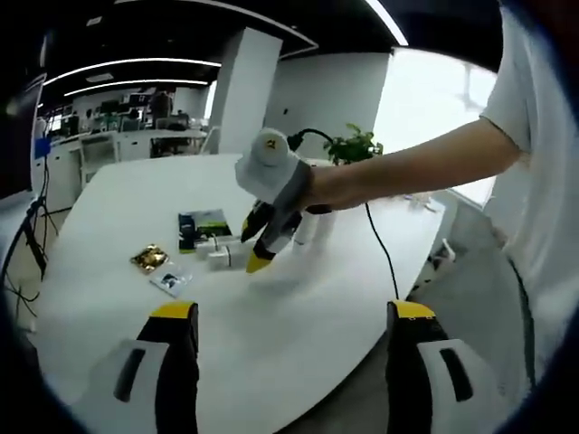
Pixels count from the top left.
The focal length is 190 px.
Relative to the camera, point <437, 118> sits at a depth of 1638 millimetres.
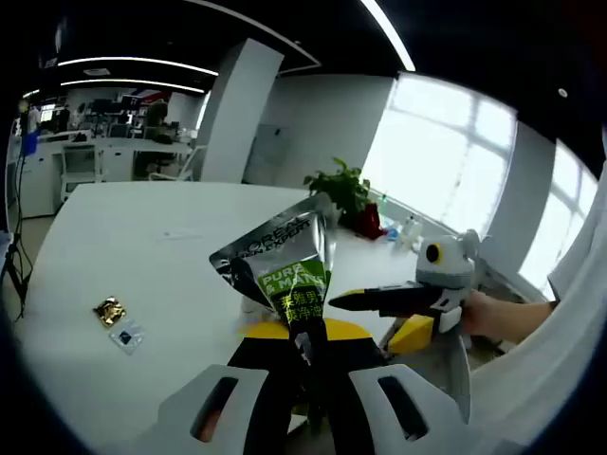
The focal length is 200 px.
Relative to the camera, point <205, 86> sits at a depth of 4246 millimetres.
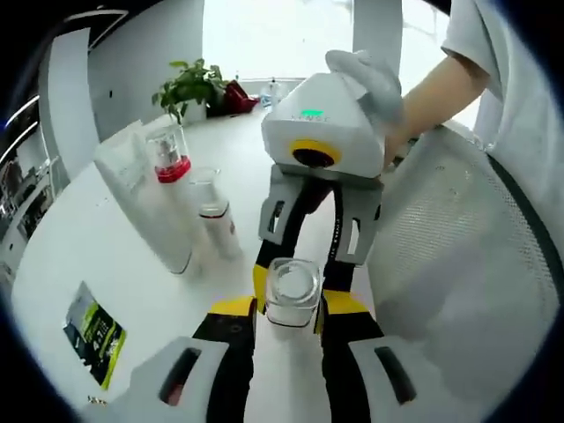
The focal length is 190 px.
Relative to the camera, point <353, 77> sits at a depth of 77 millimetres.
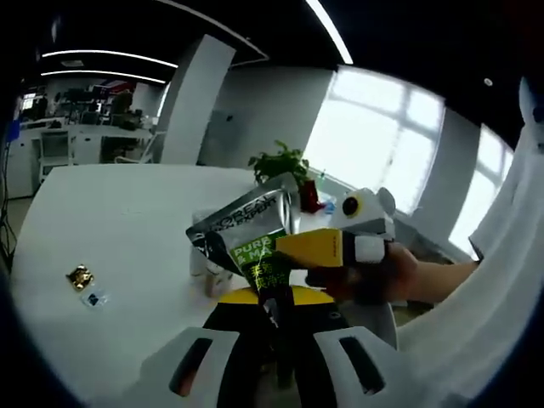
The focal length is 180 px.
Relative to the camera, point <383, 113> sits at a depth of 1917 millimetres.
